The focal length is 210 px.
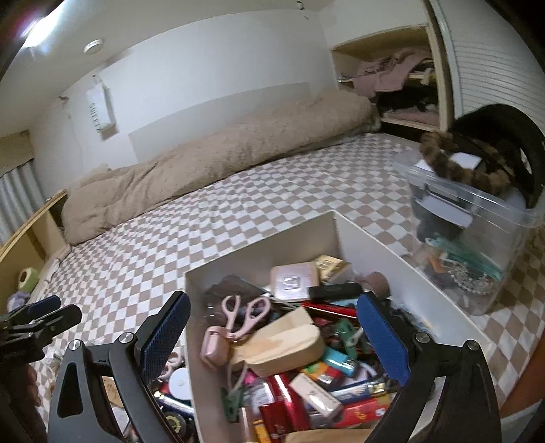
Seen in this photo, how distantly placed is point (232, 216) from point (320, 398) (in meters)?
0.554

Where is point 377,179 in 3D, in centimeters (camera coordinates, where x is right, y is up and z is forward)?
(33.2, 17.9, 60.5)

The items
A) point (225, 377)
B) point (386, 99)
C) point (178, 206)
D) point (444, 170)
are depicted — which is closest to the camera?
point (444, 170)

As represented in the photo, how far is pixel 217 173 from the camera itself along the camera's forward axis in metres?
0.897

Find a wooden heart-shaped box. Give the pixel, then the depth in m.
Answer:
(282, 344), 0.196 m

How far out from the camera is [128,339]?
62 mm

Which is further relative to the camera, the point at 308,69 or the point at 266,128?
the point at 308,69

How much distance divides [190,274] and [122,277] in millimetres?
398

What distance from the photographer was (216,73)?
2.975ft

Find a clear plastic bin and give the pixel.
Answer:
(476, 239)

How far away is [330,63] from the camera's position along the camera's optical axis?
103.4 centimetres

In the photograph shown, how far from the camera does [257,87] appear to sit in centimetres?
102.1

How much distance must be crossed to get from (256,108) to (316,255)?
1.078 meters

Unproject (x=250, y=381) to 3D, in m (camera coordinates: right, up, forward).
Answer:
(-0.030, -0.178, 0.210)

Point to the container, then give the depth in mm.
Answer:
[267, 242], 320 mm

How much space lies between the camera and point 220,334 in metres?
0.228

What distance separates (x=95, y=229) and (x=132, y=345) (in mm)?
1123

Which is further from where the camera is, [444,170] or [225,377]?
[225,377]

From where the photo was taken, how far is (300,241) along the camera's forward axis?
0.339 metres

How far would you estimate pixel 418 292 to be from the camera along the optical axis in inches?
7.51
